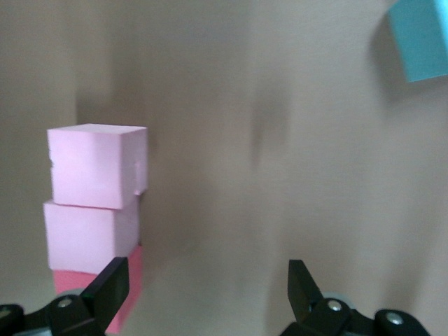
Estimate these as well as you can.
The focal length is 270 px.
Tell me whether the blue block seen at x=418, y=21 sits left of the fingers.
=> no
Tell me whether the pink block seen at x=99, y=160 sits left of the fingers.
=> yes
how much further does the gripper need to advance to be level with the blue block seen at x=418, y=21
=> ~3.0 cm
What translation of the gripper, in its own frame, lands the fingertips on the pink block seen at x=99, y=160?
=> 8.9 cm left, 6.6 cm up, 5.2 cm forward
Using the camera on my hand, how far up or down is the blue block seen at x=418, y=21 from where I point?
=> 16.0 cm up
